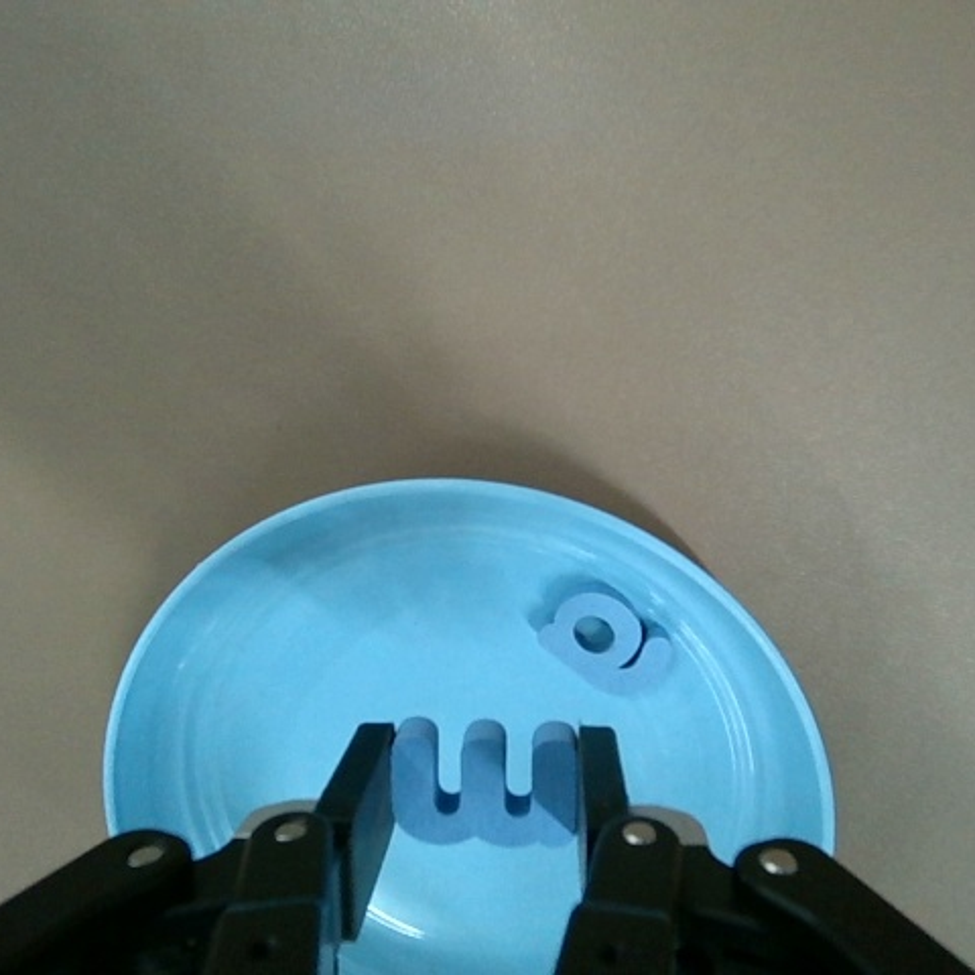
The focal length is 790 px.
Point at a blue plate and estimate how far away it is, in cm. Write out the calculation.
Pixel: (399, 600)
Edges: (110, 727), (815, 727)
Size in pixels = 815 - 110 = 705 px
True size ~ 18.3 cm
Depth = focal length * true size / size in pixels = 790 * 18.3 / 705 = 20.5 cm
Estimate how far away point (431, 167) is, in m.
0.195
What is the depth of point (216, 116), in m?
0.196
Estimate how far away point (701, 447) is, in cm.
20.6
